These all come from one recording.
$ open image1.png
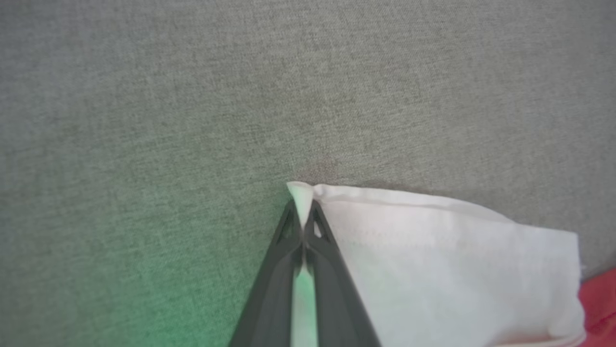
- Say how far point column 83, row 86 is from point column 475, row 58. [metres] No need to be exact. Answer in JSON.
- {"estimate_m": 0.19}
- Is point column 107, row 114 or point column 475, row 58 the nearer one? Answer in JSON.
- {"estimate": "point column 107, row 114"}
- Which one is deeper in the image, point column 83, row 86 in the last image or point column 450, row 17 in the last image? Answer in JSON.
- {"estimate": "point column 450, row 17 in the last image"}
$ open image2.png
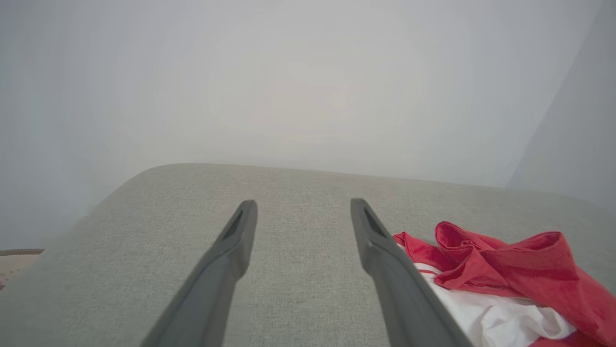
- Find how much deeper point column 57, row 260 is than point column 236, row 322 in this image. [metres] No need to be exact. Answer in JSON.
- {"estimate_m": 0.04}
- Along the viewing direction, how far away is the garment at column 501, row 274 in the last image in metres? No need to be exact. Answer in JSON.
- {"estimate_m": 0.23}
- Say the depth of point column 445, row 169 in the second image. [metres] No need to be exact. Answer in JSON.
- {"estimate_m": 0.73}
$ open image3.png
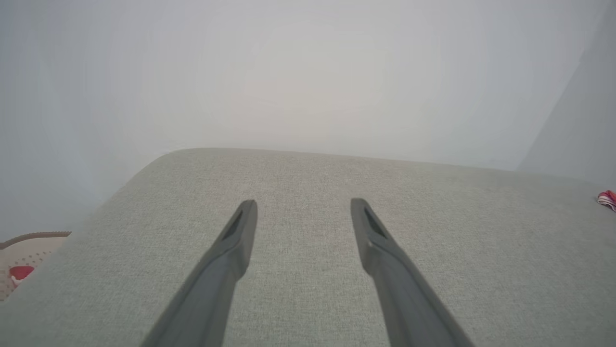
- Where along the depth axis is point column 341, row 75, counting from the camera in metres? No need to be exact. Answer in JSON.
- {"estimate_m": 0.60}
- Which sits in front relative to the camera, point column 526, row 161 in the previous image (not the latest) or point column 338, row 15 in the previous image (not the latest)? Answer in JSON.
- {"estimate": "point column 338, row 15 in the previous image (not the latest)"}
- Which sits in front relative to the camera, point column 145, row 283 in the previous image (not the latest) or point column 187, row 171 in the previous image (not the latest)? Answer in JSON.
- {"estimate": "point column 145, row 283 in the previous image (not the latest)"}
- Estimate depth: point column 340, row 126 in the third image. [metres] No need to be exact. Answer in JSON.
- {"estimate_m": 0.67}
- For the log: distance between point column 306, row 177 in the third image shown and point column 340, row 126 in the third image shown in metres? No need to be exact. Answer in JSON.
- {"estimate_m": 0.31}
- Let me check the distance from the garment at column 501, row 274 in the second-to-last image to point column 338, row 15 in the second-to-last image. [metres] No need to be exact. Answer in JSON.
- {"estimate_m": 0.54}
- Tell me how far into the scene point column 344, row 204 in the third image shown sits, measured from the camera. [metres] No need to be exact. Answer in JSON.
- {"estimate_m": 0.35}
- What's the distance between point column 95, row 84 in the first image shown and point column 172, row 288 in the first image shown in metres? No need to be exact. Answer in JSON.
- {"estimate_m": 0.09}
